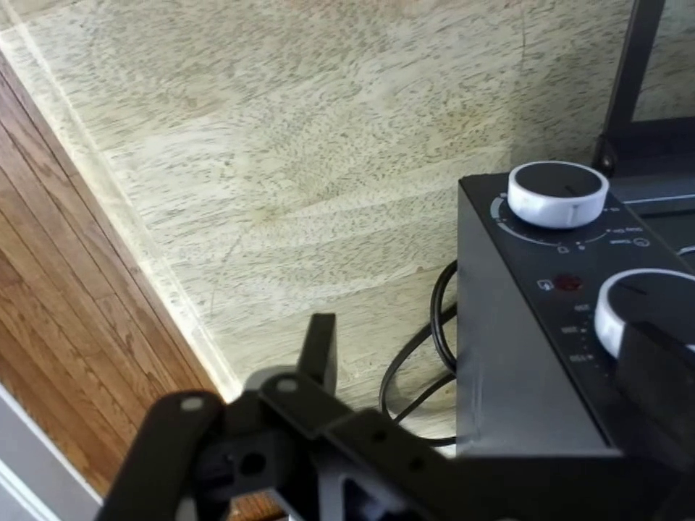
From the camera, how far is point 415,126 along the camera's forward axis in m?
0.283

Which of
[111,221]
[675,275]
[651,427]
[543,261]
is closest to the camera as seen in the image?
[651,427]

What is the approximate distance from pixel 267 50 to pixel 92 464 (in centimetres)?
157.9

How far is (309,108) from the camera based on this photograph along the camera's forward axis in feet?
0.900

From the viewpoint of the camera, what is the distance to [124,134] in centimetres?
27.4

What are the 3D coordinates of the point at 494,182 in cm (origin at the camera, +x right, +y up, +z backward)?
(7.5, 3.9, -26.6)

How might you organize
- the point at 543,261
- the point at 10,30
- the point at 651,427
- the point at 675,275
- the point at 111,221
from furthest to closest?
the point at 111,221 > the point at 10,30 > the point at 543,261 > the point at 675,275 > the point at 651,427

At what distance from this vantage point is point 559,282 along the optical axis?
197mm

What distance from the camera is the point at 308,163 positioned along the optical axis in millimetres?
288

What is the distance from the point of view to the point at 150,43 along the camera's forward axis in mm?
256

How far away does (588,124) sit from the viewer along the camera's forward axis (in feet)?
0.947

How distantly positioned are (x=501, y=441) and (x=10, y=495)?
1475mm

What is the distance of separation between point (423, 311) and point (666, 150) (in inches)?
6.44

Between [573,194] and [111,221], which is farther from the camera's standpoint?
[111,221]

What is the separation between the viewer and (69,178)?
1.156 metres

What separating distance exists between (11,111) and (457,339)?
1109mm

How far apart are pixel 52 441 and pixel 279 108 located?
4.998 ft

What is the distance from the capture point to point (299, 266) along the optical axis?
31.6 cm

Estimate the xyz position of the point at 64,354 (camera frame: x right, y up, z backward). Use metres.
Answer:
(-0.693, -0.231, -1.351)

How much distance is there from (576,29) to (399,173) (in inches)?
4.55

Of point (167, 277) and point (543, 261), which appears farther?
point (167, 277)

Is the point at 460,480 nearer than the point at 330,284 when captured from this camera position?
Yes

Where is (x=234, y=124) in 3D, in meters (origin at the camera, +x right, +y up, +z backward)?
(-0.057, 0.069, -0.275)
